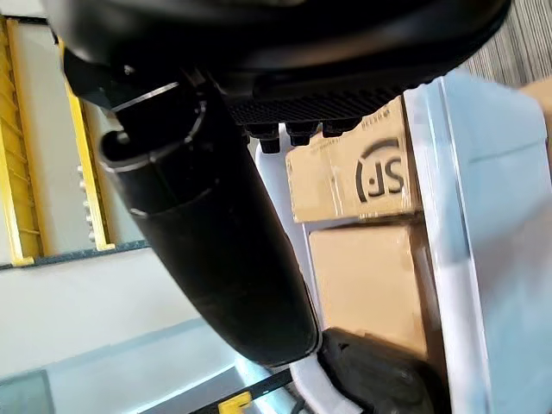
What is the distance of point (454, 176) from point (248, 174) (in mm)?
257

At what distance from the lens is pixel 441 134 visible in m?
0.25

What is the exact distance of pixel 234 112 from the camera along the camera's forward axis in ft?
0.25

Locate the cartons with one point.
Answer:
[362,181]

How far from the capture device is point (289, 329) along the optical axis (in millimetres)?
84

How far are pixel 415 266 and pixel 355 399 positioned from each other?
0.31m

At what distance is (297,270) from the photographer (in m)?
0.08

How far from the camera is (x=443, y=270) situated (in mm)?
243

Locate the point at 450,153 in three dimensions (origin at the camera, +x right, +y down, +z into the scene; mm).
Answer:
(168, -59, 251)

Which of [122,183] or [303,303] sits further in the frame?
[303,303]

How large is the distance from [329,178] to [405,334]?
276 millimetres

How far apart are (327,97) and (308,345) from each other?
0.08 m

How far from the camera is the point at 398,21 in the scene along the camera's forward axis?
0.04 m

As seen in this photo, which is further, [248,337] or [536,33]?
[536,33]

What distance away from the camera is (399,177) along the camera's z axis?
33.5 cm

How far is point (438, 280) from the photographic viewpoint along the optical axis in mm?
248

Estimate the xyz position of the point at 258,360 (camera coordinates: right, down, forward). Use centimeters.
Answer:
(-0.6, 5.0, 8.9)

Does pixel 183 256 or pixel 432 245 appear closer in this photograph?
pixel 183 256
